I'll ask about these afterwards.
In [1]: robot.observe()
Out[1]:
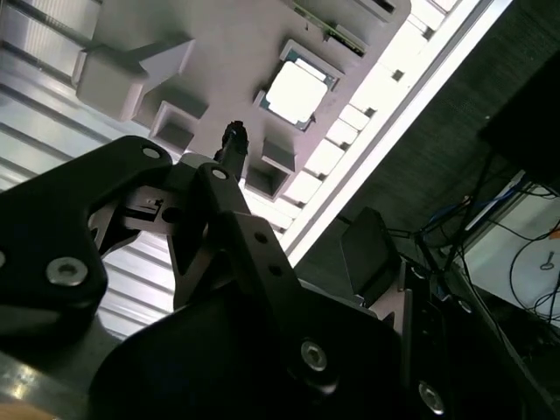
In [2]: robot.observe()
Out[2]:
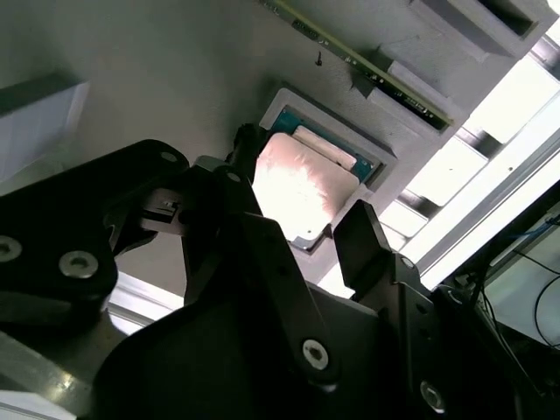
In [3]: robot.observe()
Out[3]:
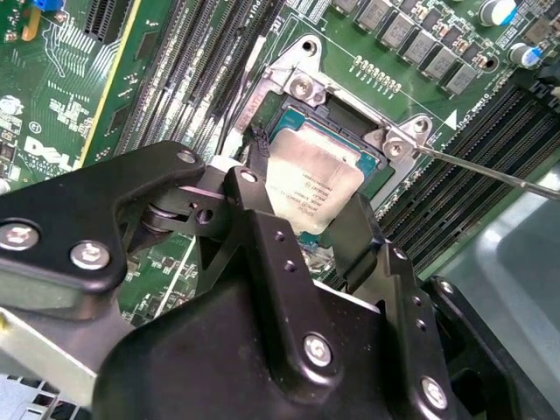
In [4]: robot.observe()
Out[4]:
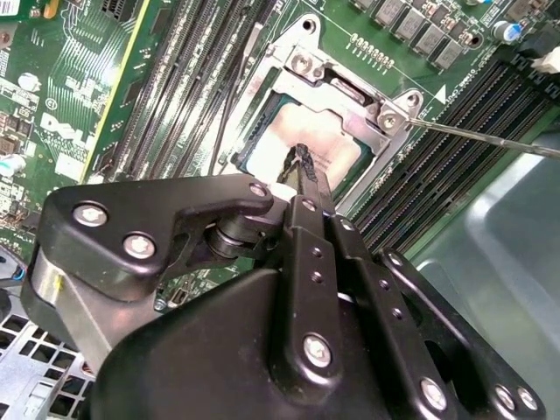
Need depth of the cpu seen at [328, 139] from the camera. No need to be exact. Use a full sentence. The range from the camera to the cpu seen at [328, 139] is 16 cm.
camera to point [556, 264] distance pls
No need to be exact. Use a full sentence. Relative to the camera, point [556, 264] sits at a depth of 13 cm.
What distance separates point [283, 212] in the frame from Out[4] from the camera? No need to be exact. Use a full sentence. Seen from the camera, point [283, 212] in the frame from Out[4] lies at a depth of 12 cm.
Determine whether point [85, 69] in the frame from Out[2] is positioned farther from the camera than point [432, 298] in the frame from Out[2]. yes
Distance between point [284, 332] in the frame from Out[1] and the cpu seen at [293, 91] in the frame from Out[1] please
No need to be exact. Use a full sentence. Measured in 3D, the distance from point [284, 332] in the frame from Out[1] to the cpu seen at [293, 91] in the frame from Out[1] is 26 cm.
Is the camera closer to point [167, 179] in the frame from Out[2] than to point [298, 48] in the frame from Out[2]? yes
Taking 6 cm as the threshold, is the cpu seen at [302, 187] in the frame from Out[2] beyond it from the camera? yes
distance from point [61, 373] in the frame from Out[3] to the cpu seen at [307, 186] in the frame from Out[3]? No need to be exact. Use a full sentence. The distance separating point [61, 373] in the frame from Out[3] and the cpu seen at [307, 186] in the frame from Out[3] is roughly 11 cm.
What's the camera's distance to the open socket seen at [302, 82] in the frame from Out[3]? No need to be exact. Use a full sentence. The open socket seen at [302, 82] in the frame from Out[3] sits 13 cm from the camera.
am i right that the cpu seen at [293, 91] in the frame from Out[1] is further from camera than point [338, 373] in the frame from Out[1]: yes
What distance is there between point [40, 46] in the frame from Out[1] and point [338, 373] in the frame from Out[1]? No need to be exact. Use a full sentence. The direct distance between point [40, 46] in the frame from Out[1] and point [338, 373] in the frame from Out[1] works out to 37 cm.
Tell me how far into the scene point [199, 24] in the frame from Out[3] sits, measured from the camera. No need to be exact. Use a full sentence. The picture puts point [199, 24] in the frame from Out[3] at a depth of 13 cm.
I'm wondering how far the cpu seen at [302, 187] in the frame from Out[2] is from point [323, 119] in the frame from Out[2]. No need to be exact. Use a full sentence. The straight-line distance between point [323, 119] in the frame from Out[2] and the cpu seen at [302, 187] in the frame from Out[2] is 3 cm.
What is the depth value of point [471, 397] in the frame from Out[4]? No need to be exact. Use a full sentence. The camera is separated from point [471, 397] in the frame from Out[4] by 8 cm.
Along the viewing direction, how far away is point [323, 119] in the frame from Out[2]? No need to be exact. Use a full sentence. Measured from the camera, point [323, 119] in the frame from Out[2] is 13 cm away.
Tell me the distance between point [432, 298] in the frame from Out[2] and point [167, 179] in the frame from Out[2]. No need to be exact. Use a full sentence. The vector from point [432, 298] in the frame from Out[2] to point [167, 179] in the frame from Out[2] has a length of 9 cm.
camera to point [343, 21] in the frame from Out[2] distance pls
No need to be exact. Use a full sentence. The camera sees point [343, 21] in the frame from Out[2] at a depth of 13 cm.
